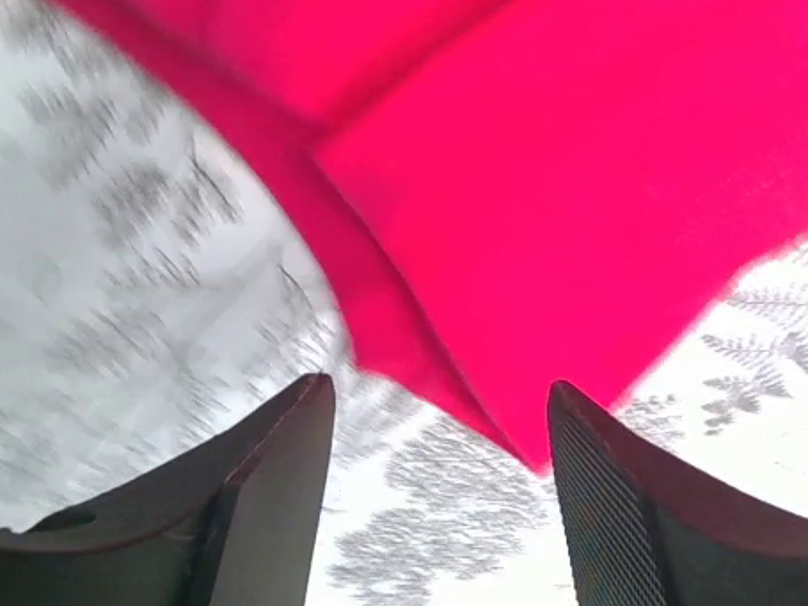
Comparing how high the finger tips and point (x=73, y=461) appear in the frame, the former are higher.
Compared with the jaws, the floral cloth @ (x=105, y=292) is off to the left.
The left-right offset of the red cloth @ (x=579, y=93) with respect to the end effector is 0.037 m right.
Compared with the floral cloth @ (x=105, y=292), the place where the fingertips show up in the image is lower.
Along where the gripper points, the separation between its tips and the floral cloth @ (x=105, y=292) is 0.034 m.
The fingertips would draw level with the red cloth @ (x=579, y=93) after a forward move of 0.078 m.
